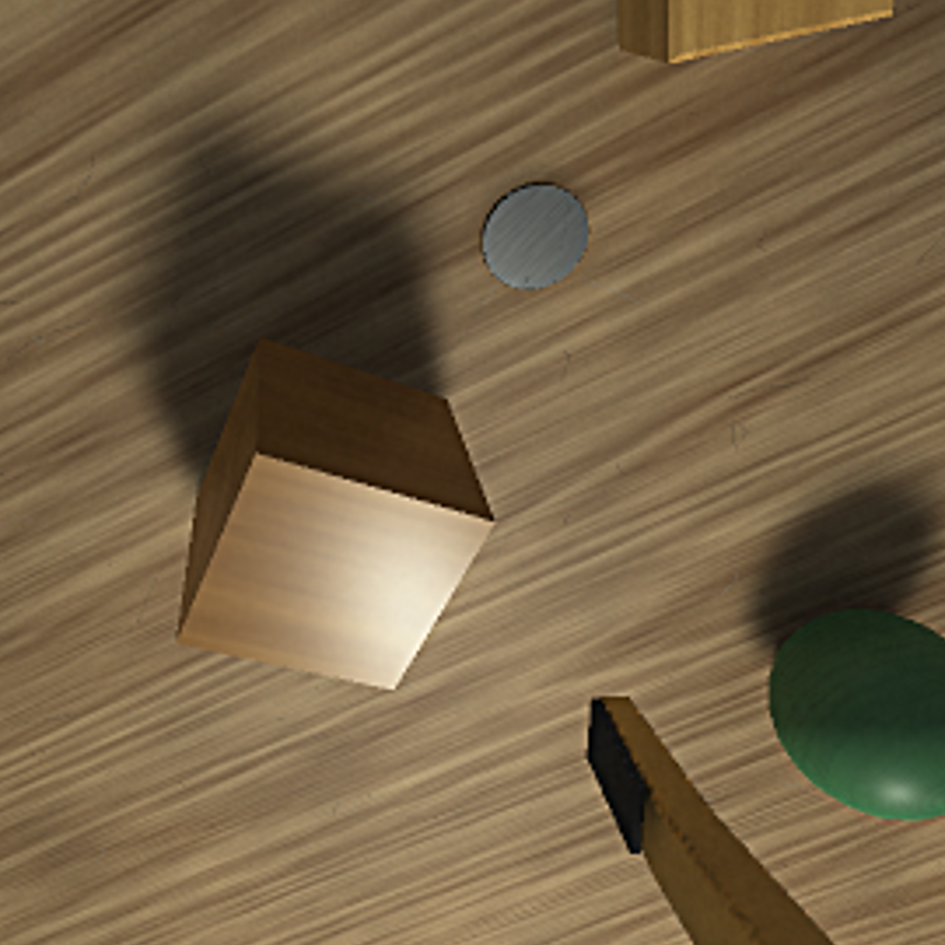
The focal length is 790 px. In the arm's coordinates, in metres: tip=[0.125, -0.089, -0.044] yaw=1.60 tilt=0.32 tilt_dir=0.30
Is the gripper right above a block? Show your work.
Block: at (330, 523)
Where the gripper would land: (261, 554)
Gap right in the image ~ 0.013 m
Gap up in the image ~ 0.007 m
Image right, in the arm's axes = (cos(yaw), sin(yaw)) = (cos(1.60), sin(1.60)) = (-0.029, 1.000)
Image up, in the arm's axes = (-sin(yaw), cos(yaw)) = (-1.000, -0.029)
Move = gap right * image right + gap up * image up = 0.013 * (-0.029, 1.000) + 0.007 * (-1.000, -0.029) = (-0.007, 0.013) m
Goal = tip + move = (0.125, -0.089) + (-0.007, 0.013) = (0.118, -0.076) m
Length of the move = sqrt((-0.007)**2 + 0.013**2) = 0.015 m
Lined up (within 0.02 m)? 0.015 < 0.02, so yes
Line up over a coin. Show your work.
Coin: at (533, 236)
Where the gripper would land: (261, 554)
Gap right in the image ~ 0.062 m
Gap up in the image ~ 0.047 m
Image right, in the arm's axes = (cos(yaw), sin(yaw)) = (cos(1.60), sin(1.60)) = (-0.029, 1.000)
Image up, in the arm's axes = (-sin(yaw), cos(yaw)) = (-1.000, -0.029)
Move = gap right * image right + gap up * image up = 0.062 * (-0.029, 1.000) + 0.047 * (-1.000, -0.029) = (-0.049, 0.061) m
Goal = tip + move = (0.125, -0.089) + (-0.049, 0.061) = (0.076, -0.028) m
Length of the move = sqrt((-0.049)**2 + 0.061**2) = 0.078 m
Lined up already (within 0.02 m)? 0.078 >= 0.02, so no
